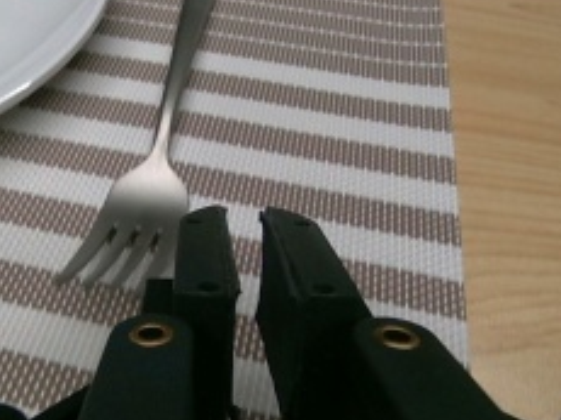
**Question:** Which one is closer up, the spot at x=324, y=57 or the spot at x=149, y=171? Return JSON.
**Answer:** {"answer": "spot at x=149, y=171"}

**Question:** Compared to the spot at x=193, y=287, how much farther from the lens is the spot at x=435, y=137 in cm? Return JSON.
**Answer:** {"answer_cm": 10.7}

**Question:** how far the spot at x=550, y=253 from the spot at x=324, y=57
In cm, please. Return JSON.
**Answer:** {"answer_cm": 9.9}

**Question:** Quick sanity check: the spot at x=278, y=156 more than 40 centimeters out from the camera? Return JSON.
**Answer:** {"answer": false}

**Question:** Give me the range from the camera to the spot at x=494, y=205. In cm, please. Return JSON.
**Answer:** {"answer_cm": 16.5}

